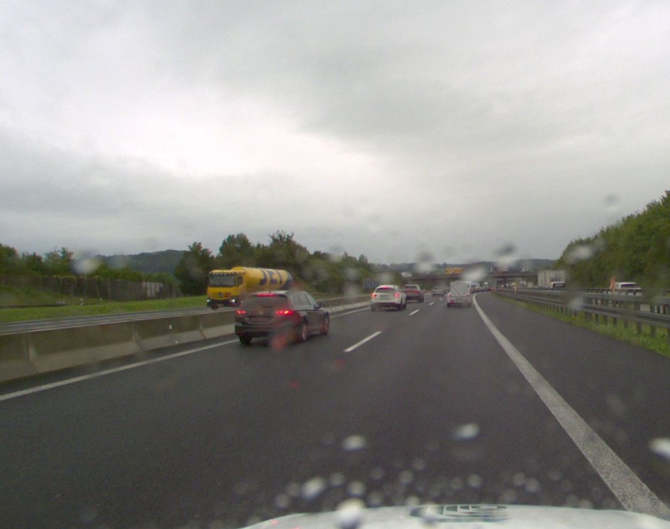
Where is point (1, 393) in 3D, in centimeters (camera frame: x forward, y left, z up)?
(1007, 487, -195)

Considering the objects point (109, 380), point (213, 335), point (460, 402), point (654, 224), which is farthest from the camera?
point (654, 224)

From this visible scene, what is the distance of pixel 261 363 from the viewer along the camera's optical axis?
41.0 feet

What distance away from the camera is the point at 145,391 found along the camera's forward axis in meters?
9.56

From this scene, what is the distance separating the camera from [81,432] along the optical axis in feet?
22.8

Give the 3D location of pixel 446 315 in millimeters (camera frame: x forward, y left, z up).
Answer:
(29899, -5955, -2626)

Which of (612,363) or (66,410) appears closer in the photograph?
(66,410)

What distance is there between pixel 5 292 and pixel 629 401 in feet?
289

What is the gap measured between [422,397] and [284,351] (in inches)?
288

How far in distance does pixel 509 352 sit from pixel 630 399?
561cm

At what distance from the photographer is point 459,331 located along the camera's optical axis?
19.0m

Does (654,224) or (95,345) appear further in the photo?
(654,224)

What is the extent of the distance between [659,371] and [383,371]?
4.85m

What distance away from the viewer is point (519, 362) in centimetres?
1092

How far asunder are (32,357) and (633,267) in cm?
7111

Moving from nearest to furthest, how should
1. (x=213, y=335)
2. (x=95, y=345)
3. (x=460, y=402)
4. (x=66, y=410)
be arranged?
(x=460, y=402) < (x=66, y=410) < (x=95, y=345) < (x=213, y=335)

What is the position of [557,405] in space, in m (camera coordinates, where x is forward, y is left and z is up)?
(6.96, -2.81, -1.75)

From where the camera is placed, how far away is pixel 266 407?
788 cm

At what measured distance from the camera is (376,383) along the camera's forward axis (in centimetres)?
941

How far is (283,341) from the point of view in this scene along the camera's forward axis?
1554 centimetres

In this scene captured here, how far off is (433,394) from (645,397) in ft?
9.42

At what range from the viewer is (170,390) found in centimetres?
958

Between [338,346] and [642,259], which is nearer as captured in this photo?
[338,346]
